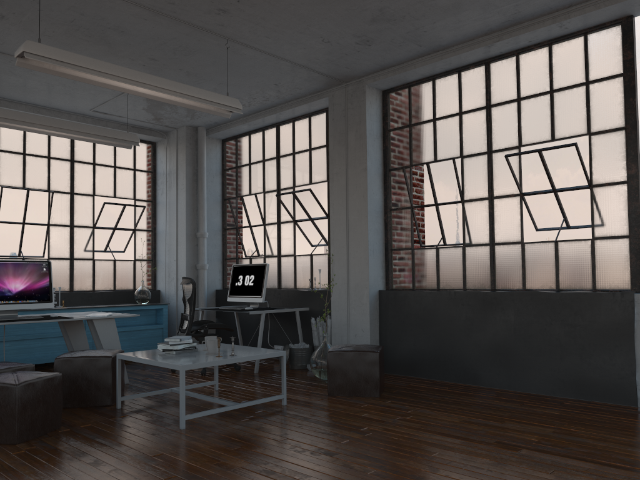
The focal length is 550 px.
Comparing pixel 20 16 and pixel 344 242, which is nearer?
pixel 20 16

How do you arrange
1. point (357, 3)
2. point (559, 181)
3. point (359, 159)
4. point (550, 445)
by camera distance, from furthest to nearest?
1. point (359, 159)
2. point (559, 181)
3. point (357, 3)
4. point (550, 445)

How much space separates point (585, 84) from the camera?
4806 millimetres

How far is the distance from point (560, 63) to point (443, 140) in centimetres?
130

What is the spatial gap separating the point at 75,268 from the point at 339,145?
13.3ft

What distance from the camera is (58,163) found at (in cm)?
749

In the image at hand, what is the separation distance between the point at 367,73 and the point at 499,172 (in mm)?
1814

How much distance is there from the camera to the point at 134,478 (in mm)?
2922

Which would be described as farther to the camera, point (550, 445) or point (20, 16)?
point (20, 16)

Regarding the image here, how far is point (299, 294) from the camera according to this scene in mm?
6990

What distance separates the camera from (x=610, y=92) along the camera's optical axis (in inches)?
184

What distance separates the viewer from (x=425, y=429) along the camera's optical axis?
3779 mm

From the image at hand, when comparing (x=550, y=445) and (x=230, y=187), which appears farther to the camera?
(x=230, y=187)

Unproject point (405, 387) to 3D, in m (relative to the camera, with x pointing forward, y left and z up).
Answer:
(5.26, -0.82, -1.25)

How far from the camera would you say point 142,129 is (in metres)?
8.06

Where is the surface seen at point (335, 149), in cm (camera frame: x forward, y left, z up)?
(639, -18, 122)

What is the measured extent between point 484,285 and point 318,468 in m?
3.02

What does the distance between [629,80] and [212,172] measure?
5.58 metres

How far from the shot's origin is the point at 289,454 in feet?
10.8

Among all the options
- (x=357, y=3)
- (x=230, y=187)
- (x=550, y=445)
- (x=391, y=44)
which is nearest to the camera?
(x=550, y=445)

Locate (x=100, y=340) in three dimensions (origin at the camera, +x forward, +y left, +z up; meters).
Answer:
(5.46, 2.17, -0.84)

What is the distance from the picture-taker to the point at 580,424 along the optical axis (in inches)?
153

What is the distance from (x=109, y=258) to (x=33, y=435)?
114 feet
